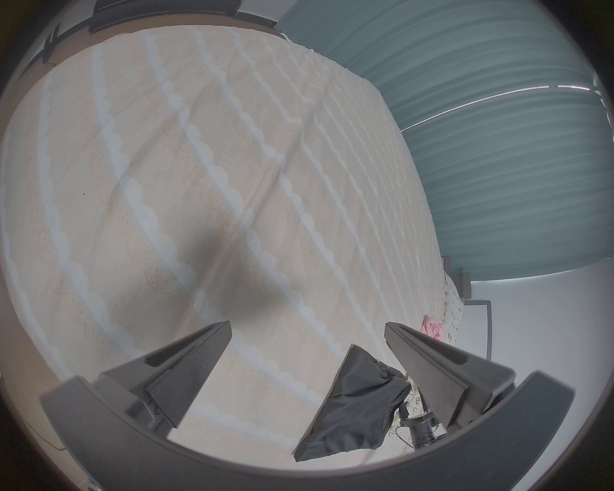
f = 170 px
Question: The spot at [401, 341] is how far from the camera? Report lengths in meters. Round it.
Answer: It's roughly 0.07 m from the lens.

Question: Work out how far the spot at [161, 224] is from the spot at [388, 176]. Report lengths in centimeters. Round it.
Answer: I get 53 cm.

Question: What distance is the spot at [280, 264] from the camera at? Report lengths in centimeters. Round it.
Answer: It's 18 cm away.

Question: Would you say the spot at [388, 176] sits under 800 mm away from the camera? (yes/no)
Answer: Yes.

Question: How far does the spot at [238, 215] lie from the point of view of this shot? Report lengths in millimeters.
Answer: Around 154 mm.

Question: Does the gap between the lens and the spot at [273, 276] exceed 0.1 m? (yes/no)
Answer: Yes.

